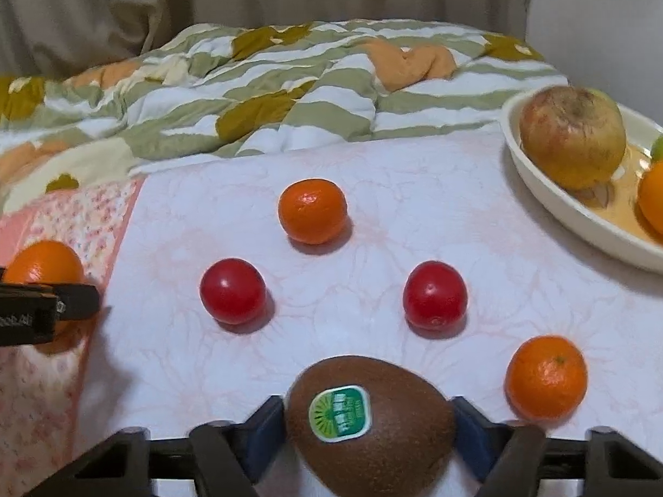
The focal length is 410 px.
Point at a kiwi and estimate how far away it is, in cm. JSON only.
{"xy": [378, 440], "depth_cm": 11.1}
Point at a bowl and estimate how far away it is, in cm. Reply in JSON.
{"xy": [613, 240], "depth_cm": 18.8}
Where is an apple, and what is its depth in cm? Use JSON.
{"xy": [571, 130], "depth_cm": 20.2}
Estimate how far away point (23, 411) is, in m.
0.161
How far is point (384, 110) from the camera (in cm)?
67.7
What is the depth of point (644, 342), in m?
0.184
